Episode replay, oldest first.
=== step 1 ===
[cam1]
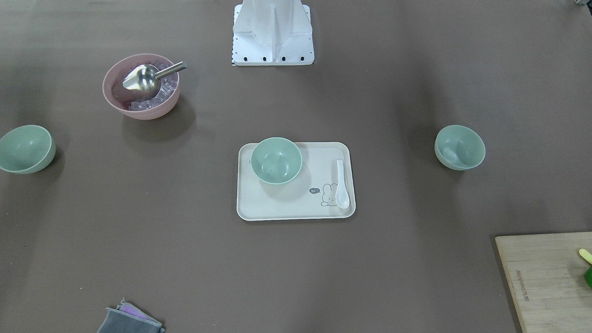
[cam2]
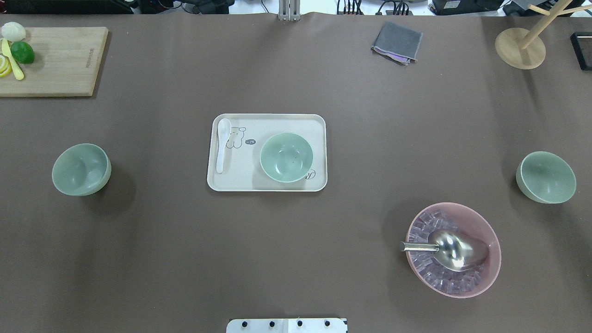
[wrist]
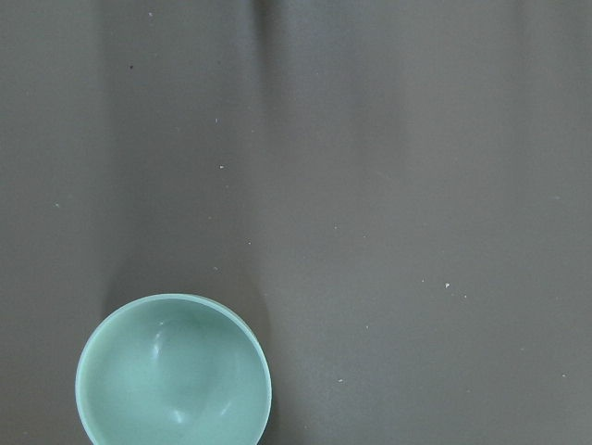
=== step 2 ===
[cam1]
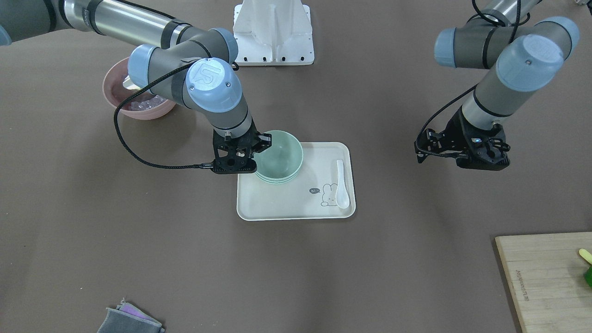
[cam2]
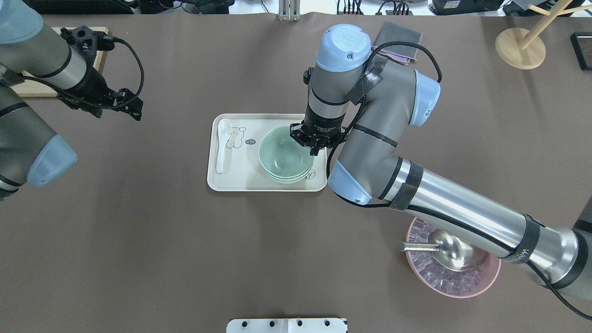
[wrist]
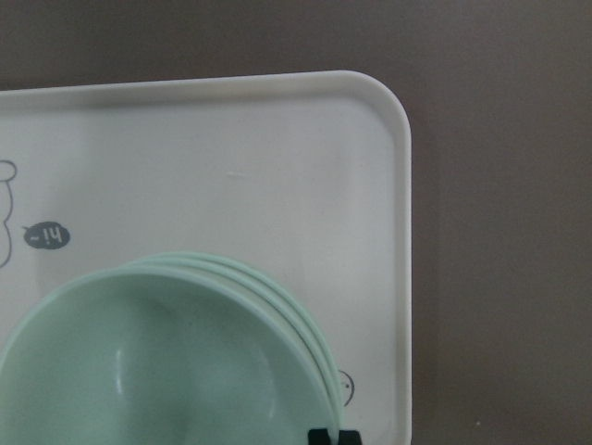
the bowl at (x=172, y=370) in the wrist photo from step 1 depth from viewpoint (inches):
14
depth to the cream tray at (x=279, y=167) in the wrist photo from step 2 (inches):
9
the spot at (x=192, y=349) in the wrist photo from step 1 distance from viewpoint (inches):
14
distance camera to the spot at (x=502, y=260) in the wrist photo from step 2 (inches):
9
